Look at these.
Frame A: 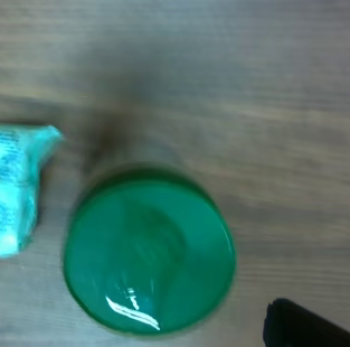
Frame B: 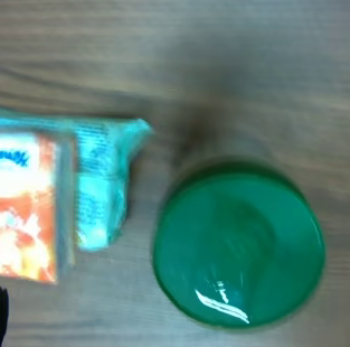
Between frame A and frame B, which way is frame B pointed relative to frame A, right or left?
Left.

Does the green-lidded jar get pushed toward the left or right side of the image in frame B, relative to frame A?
Right.

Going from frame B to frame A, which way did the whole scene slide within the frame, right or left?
Left.

